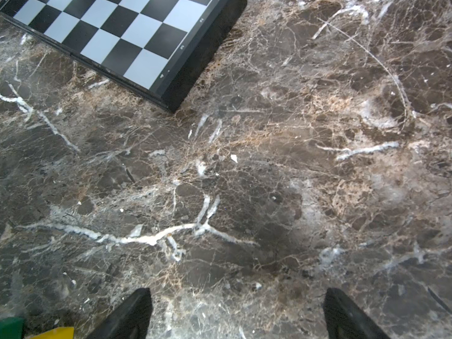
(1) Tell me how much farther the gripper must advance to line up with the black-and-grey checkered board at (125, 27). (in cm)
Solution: ~18.7cm
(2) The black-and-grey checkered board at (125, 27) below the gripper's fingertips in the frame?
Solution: no
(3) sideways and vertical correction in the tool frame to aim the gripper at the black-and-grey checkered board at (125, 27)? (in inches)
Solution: left by 4.5in; up by 4.8in
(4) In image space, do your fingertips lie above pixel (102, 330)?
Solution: yes
